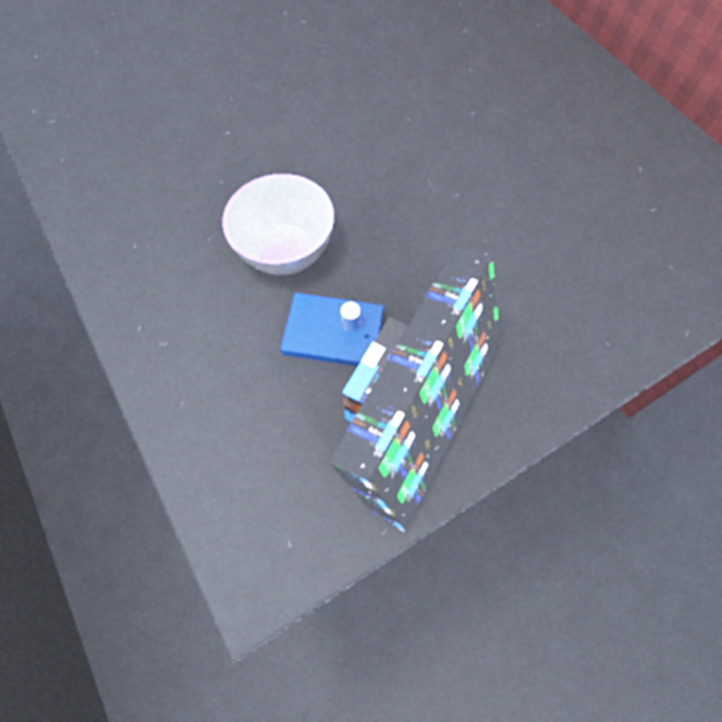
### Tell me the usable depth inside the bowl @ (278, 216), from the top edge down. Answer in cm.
Around 4.4 centimeters.

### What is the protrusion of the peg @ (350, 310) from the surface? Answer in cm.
Around 2.3 centimeters.

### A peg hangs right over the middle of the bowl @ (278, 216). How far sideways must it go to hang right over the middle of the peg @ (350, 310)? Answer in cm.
Around 10.0 centimeters.

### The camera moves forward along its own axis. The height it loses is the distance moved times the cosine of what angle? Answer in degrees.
Around 23°.

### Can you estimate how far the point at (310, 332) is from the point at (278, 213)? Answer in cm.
Around 12.3 centimeters.

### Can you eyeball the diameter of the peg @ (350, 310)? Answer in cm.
Around 1.4 centimeters.

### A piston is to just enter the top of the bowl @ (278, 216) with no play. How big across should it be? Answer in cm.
Around 8.5 centimeters.

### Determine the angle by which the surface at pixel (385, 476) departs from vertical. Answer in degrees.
Around 17°.

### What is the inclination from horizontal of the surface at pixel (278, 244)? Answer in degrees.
Around 0°.

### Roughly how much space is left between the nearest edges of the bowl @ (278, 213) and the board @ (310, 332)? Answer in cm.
Around 1.7 centimeters.

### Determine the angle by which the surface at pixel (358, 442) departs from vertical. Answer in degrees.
Around 73°.

